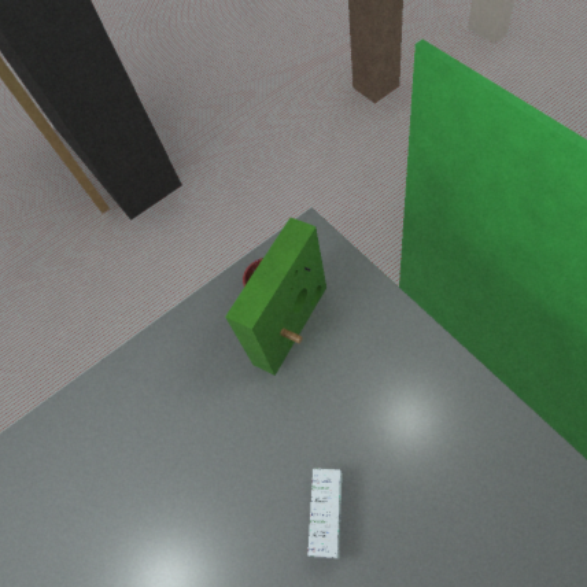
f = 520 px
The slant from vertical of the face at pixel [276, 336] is 1°.
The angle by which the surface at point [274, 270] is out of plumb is 90°.
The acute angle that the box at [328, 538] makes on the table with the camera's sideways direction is 86°.
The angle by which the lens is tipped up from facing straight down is 31°.
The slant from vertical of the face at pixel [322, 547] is 90°.
